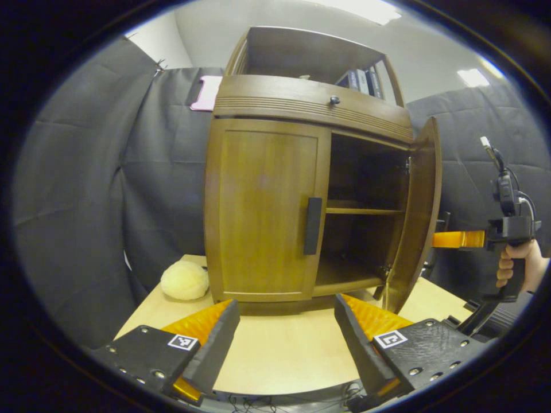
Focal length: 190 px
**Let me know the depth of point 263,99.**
Its depth is about 309 millimetres.

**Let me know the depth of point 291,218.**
Its depth is about 367 millimetres.

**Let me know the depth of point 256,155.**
Its depth is about 335 millimetres.

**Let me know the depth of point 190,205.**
Its depth is about 833 millimetres.

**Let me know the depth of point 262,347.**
Its depth is about 272 millimetres.

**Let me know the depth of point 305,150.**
Its depth is about 349 millimetres.

